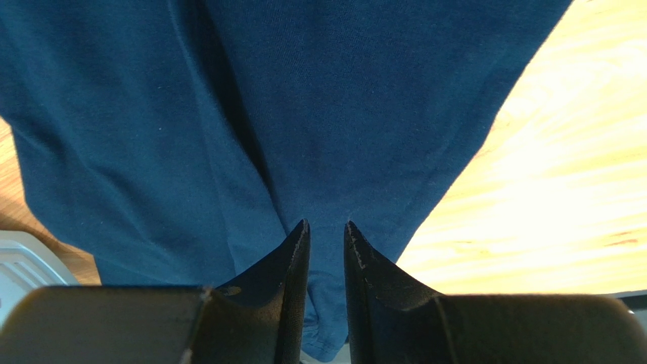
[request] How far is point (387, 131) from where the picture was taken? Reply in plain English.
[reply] The camera is 137 mm from point (387, 131).
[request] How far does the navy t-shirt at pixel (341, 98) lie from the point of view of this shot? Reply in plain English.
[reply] The depth is 128 mm.
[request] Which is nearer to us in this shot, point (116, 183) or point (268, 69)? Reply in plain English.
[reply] I'd say point (268, 69).
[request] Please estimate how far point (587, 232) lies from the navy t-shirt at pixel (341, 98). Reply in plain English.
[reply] That's roughly 153 mm.
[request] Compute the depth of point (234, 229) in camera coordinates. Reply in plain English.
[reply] Depth: 179 mm.
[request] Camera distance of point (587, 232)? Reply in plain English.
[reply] It's 174 mm away.
